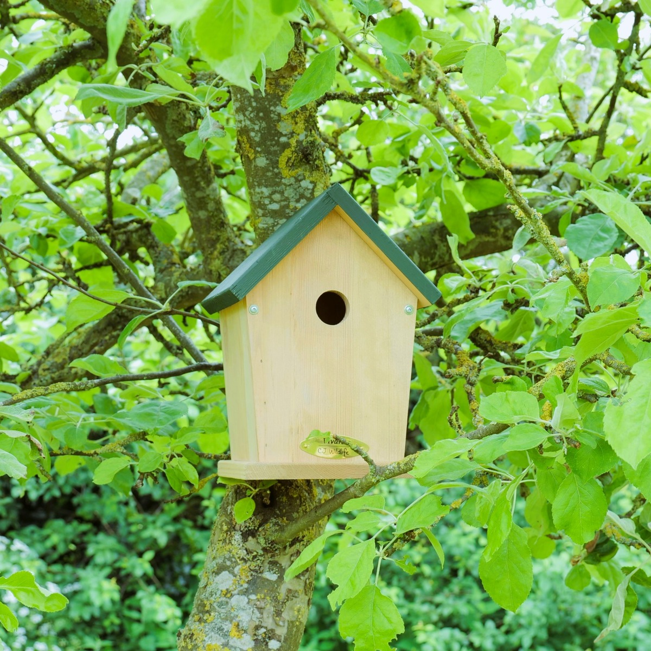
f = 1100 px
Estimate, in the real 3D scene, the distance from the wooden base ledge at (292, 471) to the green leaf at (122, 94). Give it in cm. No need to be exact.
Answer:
Roughly 37 centimeters
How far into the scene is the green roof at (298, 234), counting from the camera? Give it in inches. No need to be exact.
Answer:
Roughly 39 inches
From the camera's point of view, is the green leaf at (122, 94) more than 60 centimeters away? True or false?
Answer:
True
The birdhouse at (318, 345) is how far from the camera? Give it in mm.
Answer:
Roughly 1013 millimeters
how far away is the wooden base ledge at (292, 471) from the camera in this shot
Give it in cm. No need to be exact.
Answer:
Roughly 98 centimeters
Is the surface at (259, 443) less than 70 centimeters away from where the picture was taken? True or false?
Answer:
False
